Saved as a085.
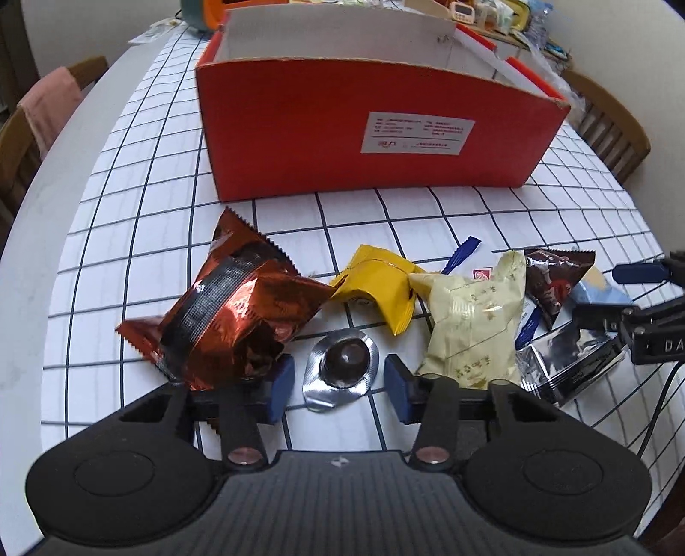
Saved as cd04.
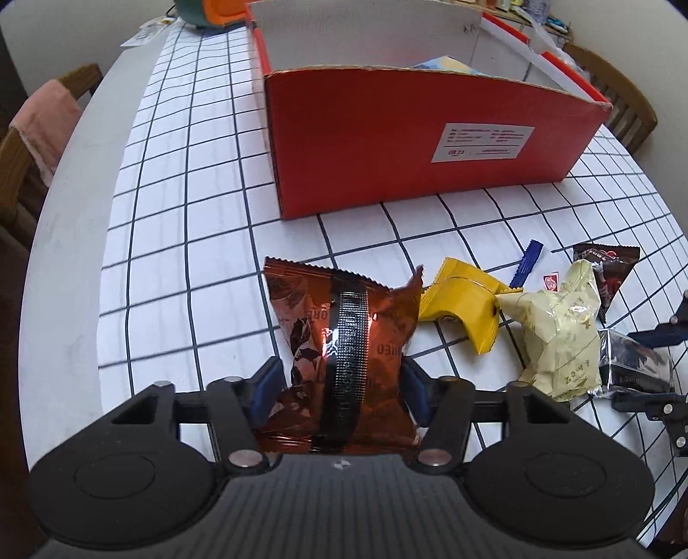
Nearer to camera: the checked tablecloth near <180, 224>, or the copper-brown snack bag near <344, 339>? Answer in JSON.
{"estimate": "copper-brown snack bag"}
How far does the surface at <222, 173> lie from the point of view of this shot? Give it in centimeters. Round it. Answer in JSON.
{"estimate_cm": 24}
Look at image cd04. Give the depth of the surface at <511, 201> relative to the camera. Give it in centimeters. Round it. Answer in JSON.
{"estimate_cm": 24}
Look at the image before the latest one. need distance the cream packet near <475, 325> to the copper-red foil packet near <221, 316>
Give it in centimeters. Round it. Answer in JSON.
{"estimate_cm": 11}
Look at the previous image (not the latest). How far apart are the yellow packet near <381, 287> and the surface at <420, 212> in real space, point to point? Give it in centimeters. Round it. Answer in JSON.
{"estimate_cm": 10}
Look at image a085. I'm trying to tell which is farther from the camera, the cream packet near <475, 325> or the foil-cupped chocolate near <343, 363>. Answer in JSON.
{"estimate": "foil-cupped chocolate"}
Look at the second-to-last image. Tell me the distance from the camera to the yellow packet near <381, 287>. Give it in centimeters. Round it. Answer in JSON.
{"estimate_cm": 17}
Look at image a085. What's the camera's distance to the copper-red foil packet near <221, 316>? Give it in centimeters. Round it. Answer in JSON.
{"estimate_cm": 13}
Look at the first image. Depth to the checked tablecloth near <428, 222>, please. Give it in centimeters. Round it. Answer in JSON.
{"estimate_cm": 24}
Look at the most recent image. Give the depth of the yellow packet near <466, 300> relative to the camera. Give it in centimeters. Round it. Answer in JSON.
{"estimate_cm": 17}
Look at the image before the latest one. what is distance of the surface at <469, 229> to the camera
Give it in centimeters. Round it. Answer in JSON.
{"estimate_cm": 24}
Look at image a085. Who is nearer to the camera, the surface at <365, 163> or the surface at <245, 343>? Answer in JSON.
{"estimate": "surface at <245, 343>"}
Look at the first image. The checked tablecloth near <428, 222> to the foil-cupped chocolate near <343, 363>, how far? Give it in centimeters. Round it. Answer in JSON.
{"estimate_cm": 13}
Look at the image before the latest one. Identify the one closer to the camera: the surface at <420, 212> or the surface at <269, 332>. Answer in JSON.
{"estimate": "surface at <269, 332>"}
